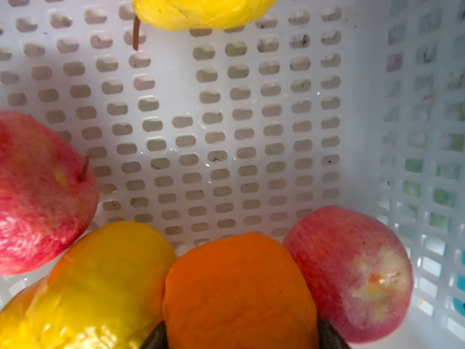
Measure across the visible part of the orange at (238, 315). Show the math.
True span ~ 5.3 cm
Edges: (163, 315), (316, 315)
Apparent span = 316 - 163 = 153 px
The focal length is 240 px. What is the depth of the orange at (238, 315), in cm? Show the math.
Depth = focal length * true span / apparent span = 240 * 5.3 / 153 = 8.3 cm
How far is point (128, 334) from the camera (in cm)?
8.6
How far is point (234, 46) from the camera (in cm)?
11.9
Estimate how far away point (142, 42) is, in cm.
11.5
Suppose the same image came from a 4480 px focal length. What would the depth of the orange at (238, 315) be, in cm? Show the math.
Depth = focal length * true span / apparent span = 4480 * 5.3 / 153 = 155.2 cm
